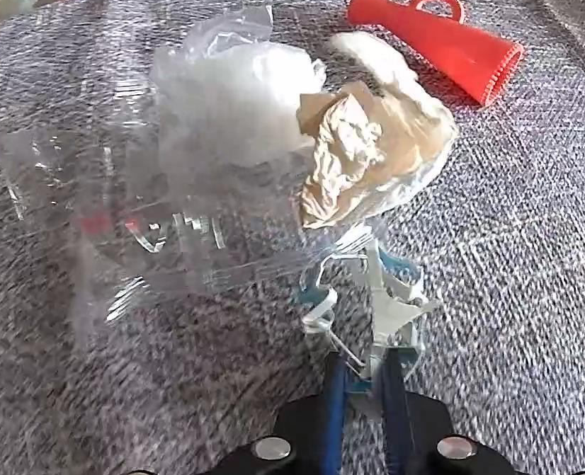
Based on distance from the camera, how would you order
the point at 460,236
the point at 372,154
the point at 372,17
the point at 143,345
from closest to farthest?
the point at 372,154 → the point at 143,345 → the point at 460,236 → the point at 372,17

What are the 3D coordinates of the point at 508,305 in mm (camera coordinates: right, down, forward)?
(79, 25, 145)

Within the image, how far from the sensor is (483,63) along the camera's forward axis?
176 mm

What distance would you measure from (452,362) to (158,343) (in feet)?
0.318

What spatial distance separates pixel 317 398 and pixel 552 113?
203 millimetres

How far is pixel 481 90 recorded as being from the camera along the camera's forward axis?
18.2 cm

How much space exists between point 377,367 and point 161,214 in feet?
0.308

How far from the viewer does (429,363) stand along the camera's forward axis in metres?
0.134

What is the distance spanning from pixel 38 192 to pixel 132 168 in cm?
4.3

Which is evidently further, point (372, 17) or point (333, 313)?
point (372, 17)

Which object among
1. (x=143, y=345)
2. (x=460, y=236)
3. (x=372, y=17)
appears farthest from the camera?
(x=372, y=17)

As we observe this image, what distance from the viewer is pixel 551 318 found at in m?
0.143

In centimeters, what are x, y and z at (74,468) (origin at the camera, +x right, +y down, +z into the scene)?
(-7.2, 7.0, 11.1)

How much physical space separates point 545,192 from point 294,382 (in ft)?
0.456

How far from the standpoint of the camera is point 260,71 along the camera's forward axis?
4.70 inches

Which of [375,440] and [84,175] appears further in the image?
[84,175]

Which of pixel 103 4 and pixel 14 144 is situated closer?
pixel 14 144

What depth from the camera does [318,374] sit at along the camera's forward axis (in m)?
0.131

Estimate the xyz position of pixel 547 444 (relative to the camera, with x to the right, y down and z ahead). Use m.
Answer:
(0.085, 0.072, 0.119)

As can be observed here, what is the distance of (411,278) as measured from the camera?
5.20 inches

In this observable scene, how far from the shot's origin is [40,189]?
0.160m

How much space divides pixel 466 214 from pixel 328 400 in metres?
0.104

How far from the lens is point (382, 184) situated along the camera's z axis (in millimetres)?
108
